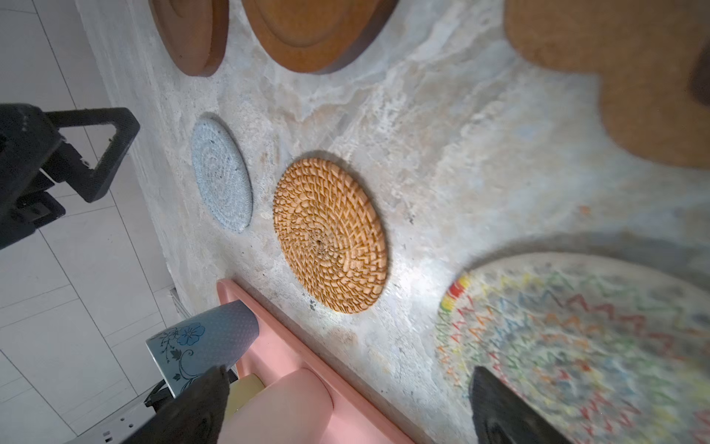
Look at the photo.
The depth of pixel [290, 322] is 26.8 cm.
Of the two, pixel [399, 68] and pixel [219, 426], the farther is pixel [399, 68].
The photo places the woven coaster located at [576, 337] at a depth of 9.4 cm.
In the depth comparison of pixel [276, 60] and pixel [178, 110], the closer one is pixel [276, 60].
Between pixel [391, 120] and pixel [281, 297], the greater distance from the camera belongs to pixel [281, 297].
